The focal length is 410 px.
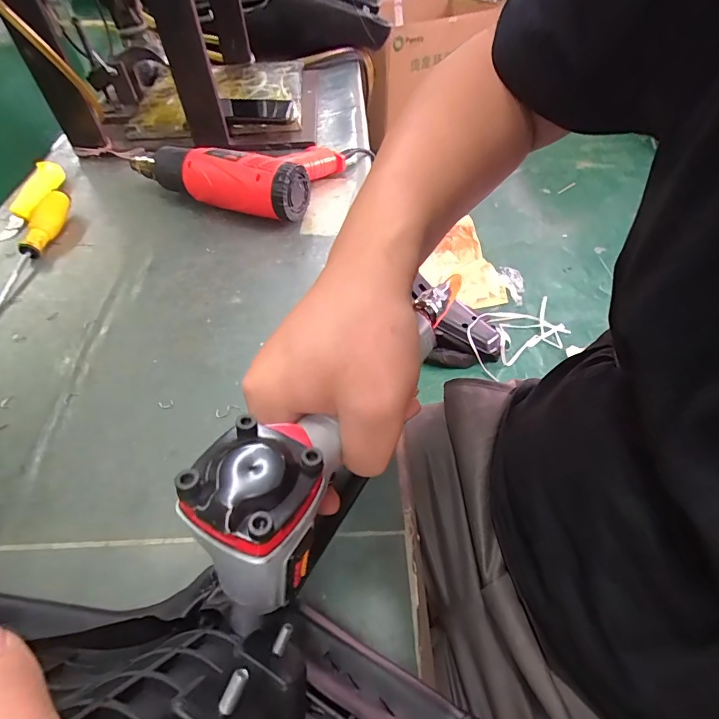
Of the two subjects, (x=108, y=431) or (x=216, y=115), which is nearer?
(x=108, y=431)

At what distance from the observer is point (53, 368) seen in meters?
0.40

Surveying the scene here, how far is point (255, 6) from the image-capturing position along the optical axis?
94.3cm

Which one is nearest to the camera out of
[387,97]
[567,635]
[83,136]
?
[567,635]

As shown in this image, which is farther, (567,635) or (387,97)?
(387,97)

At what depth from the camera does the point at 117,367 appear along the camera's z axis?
0.40 m

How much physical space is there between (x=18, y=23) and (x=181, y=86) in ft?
0.59

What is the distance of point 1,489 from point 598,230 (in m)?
2.02

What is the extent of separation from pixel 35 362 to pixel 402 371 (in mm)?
404

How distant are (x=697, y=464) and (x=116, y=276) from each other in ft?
1.81

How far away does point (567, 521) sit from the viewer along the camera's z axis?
0.29 meters

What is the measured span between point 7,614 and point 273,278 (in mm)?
361

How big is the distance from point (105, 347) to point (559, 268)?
1628mm

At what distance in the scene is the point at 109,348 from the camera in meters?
0.41

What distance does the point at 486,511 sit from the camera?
1.216 feet

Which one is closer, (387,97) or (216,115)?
(216,115)

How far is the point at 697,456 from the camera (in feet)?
0.64

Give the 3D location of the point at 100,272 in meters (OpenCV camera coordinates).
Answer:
(-0.308, -0.103, 0.492)

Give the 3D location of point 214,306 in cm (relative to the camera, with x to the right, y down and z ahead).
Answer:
(-15.9, -5.8, 45.3)

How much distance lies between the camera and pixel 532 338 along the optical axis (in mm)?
1394

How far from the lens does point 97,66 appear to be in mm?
682

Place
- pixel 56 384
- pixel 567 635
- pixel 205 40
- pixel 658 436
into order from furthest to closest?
pixel 205 40, pixel 56 384, pixel 567 635, pixel 658 436

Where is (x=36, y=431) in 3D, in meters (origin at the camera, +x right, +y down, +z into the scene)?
(-0.278, 0.062, 0.356)
